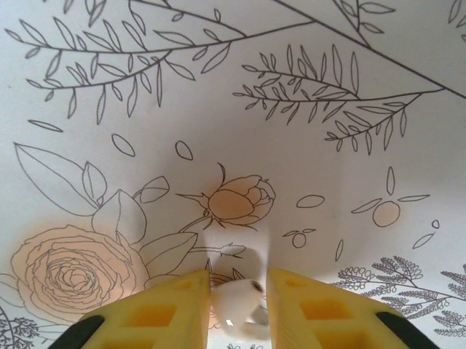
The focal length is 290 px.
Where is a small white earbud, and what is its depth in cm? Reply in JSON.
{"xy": [235, 299], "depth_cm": 9.4}
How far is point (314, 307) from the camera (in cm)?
7.2
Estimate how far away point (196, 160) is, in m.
0.077
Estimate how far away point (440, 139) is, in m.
0.080
